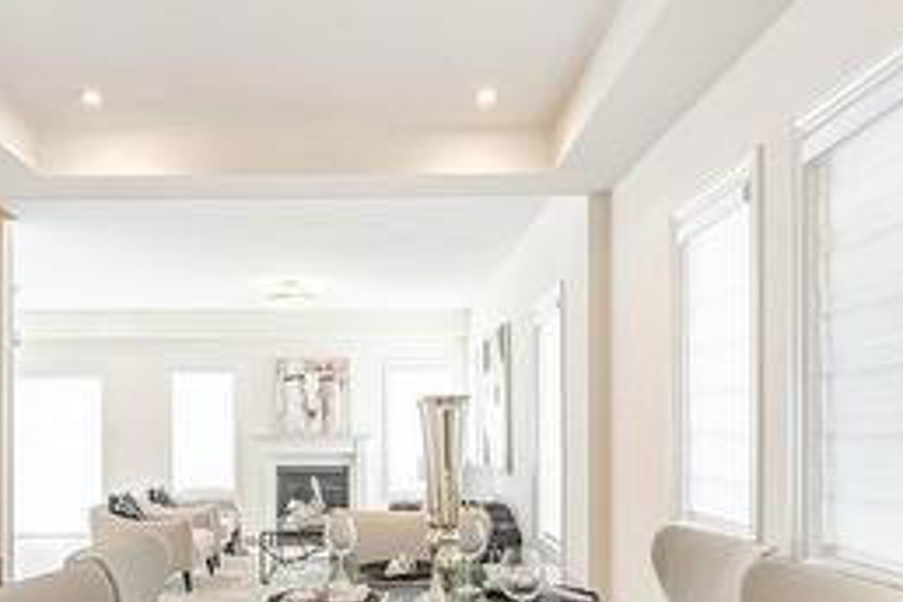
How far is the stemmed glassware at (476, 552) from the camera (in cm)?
238.3
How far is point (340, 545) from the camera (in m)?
2.73
